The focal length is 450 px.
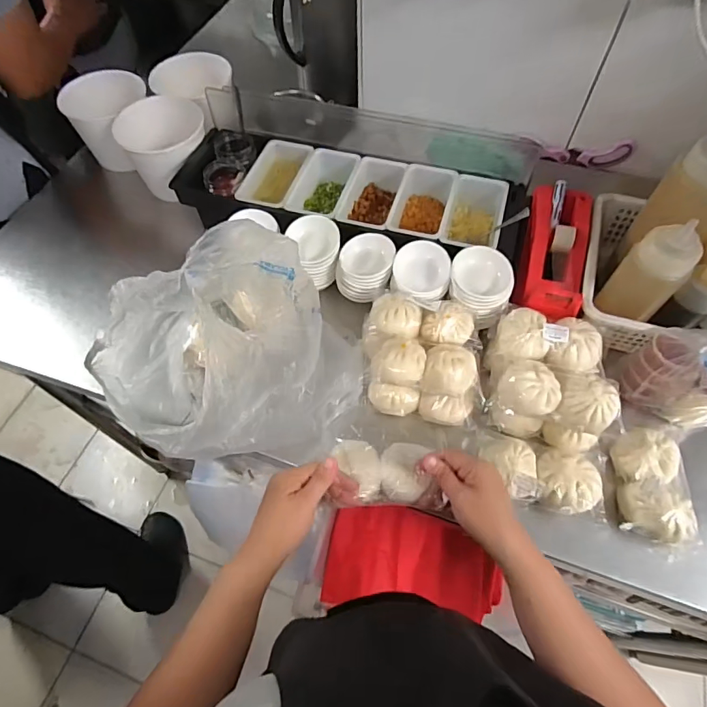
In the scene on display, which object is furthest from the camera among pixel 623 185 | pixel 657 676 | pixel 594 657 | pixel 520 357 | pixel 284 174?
pixel 657 676

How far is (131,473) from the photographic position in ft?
4.594

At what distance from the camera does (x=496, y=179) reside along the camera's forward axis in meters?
0.655

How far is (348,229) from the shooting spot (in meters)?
0.607

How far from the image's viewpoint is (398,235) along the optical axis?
59.9cm

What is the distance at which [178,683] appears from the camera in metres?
0.358

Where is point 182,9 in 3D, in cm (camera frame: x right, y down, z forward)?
(-63.5, -128.0, 169.3)

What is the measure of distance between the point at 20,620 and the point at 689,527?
59.33 inches

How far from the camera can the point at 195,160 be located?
26.81 inches

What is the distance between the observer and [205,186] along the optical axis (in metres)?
0.658

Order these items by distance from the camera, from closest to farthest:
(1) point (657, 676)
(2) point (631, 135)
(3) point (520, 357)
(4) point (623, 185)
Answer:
(3) point (520, 357), (2) point (631, 135), (4) point (623, 185), (1) point (657, 676)

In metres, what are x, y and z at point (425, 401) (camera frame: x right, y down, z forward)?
(0.085, 0.057, 0.538)

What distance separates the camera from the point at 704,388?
47.4 centimetres

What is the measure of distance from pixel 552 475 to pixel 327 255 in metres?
0.377

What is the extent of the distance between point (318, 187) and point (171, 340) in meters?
0.333

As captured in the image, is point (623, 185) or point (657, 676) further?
point (657, 676)

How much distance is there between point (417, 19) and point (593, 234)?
1.125 feet

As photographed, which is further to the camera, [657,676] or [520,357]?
[657,676]

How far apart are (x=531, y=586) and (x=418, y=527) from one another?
370mm

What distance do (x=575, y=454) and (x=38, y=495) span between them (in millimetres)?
983

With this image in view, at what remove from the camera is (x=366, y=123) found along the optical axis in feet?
2.215

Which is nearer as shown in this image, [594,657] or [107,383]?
[594,657]

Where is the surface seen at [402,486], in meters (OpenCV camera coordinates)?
(0.050, 0.136, 0.466)
